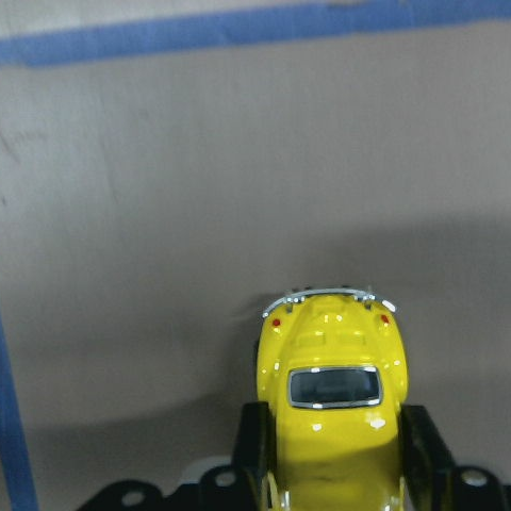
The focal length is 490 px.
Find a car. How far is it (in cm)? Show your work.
Location: (330, 361)
Opposite edges: (258, 399), (405, 399)
Size in the image = 405 - 258 = 147 px
True size ≈ 4.3 cm
Distance from the camera = focal length × true size / size in the image = 490 × 4.3 / 147 = 14.3 cm
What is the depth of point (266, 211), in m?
0.160
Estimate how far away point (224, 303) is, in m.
0.165
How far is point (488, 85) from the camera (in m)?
0.153
